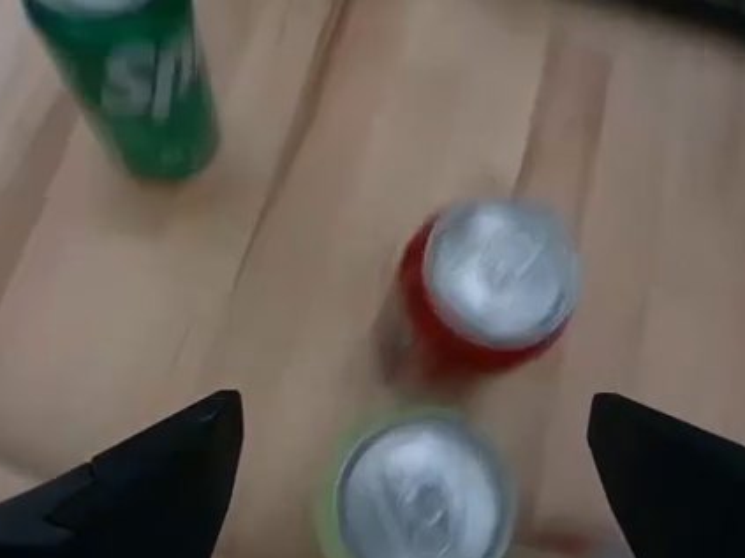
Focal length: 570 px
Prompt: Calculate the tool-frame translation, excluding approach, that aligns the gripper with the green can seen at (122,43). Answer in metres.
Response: 0.108 m left / 0.083 m up

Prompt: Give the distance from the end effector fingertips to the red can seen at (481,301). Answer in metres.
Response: 0.091 m

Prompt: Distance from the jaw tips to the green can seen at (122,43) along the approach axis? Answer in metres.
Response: 0.150 m

